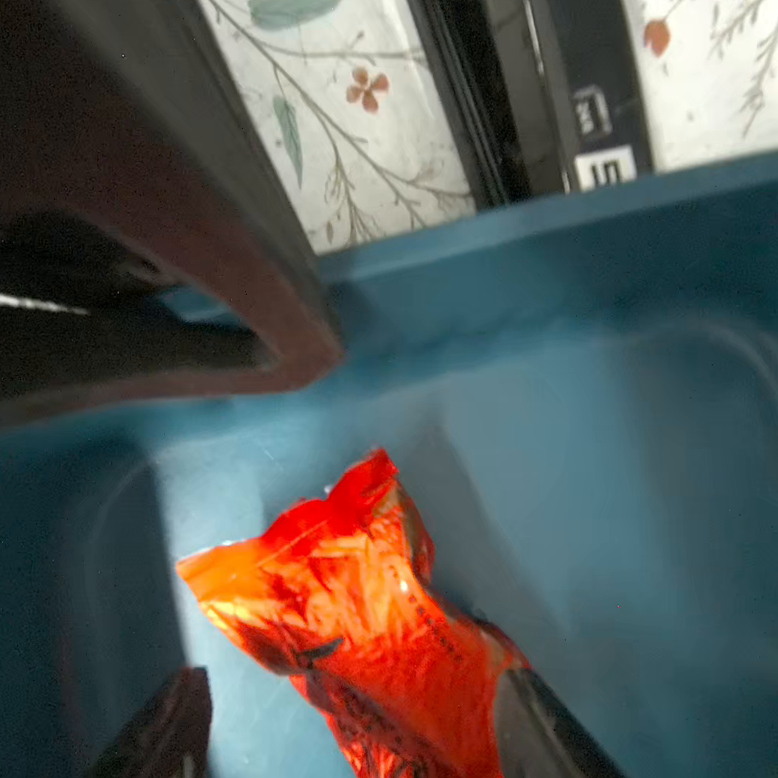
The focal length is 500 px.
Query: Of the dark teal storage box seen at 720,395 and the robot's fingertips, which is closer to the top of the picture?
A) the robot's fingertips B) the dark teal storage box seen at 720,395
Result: B) the dark teal storage box seen at 720,395
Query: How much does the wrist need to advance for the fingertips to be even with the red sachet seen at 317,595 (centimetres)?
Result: 1.4 cm
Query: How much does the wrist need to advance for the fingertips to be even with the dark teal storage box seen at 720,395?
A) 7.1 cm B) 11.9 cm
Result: A) 7.1 cm
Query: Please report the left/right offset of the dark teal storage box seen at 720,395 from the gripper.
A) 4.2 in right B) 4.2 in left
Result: A) 4.2 in right
